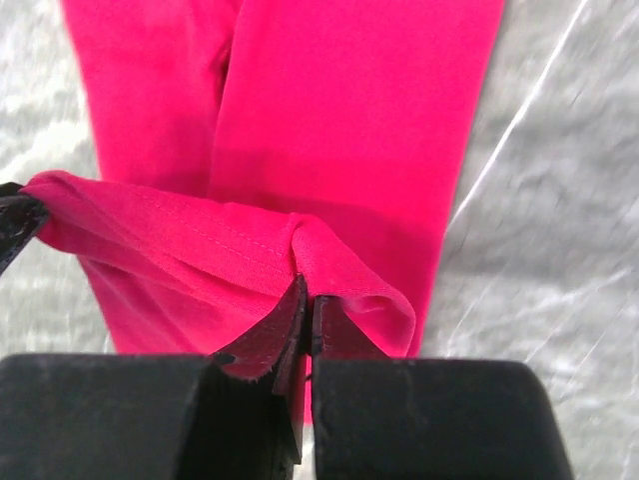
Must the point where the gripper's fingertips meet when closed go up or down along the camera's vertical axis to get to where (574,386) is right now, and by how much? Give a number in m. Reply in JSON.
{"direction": "down", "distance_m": 0.061}

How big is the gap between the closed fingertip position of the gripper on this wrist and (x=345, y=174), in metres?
0.066

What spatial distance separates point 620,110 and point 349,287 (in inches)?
5.65

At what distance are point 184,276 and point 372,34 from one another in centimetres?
12.9

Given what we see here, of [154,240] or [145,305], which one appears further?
[145,305]

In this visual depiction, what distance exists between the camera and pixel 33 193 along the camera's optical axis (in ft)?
0.497

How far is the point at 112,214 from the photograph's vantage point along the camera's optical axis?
14.8 cm

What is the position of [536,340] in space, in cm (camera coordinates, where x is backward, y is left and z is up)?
(-20.4, -11.0, -5.4)

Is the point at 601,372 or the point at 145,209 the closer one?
the point at 145,209

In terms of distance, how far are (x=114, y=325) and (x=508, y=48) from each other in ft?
0.762

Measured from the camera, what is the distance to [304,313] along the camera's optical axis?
0.109m

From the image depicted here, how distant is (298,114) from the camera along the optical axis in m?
0.185

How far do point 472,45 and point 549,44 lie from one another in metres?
0.033

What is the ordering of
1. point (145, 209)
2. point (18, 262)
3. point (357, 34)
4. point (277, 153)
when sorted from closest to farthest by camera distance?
point (145, 209) → point (357, 34) → point (277, 153) → point (18, 262)

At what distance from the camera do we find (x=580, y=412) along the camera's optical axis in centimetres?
21.2

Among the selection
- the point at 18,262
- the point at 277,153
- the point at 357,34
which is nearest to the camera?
the point at 357,34

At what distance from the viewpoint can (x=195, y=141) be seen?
0.202 metres

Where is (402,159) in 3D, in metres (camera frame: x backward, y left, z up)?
(-0.185, -0.035, 0.037)

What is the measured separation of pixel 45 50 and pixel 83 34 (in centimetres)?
3.3

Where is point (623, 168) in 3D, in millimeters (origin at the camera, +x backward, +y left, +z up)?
(-174, -133, 31)

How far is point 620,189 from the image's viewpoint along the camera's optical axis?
0.579 feet

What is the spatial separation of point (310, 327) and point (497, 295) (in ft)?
0.434

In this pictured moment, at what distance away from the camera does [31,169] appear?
233 millimetres

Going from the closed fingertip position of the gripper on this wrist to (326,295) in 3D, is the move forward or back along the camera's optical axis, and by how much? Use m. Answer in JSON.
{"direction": "back", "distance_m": 0.026}

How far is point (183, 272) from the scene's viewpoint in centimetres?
15.2

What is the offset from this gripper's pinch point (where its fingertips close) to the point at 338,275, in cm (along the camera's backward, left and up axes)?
(1.3, -0.9, 0.6)

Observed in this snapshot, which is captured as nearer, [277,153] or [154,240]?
[154,240]
